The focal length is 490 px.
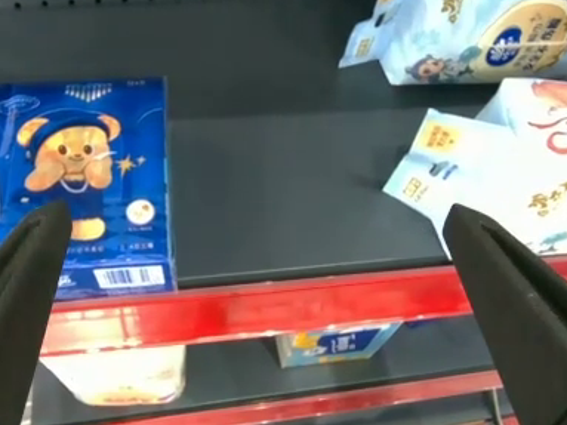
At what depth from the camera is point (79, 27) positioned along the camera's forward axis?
44.7 centimetres

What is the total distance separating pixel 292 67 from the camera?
44.3cm

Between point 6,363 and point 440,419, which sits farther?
point 440,419

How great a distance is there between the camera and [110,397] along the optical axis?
24.12 inches

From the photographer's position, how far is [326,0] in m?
0.502

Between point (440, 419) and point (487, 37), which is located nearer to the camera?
point (487, 37)

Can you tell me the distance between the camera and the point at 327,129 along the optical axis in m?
0.406

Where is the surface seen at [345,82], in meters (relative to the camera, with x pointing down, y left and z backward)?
(-0.112, -0.052, -0.440)

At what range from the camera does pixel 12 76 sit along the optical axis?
0.401 meters

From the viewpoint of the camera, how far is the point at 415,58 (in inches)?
16.33

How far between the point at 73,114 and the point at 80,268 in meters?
0.114

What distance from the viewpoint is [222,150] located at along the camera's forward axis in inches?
14.99

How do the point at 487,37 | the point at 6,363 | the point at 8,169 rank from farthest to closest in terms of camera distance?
the point at 487,37
the point at 8,169
the point at 6,363

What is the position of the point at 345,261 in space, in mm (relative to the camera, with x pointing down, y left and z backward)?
(34, -41, -341)

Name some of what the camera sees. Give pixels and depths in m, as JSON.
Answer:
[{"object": "boxed pack", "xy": [48, 173], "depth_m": 0.285}, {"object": "red shelf lip", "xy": [345, 305], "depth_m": 0.339}]

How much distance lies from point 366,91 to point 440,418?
88.3 cm

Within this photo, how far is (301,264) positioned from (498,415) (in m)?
0.949

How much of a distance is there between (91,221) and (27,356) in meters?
0.191
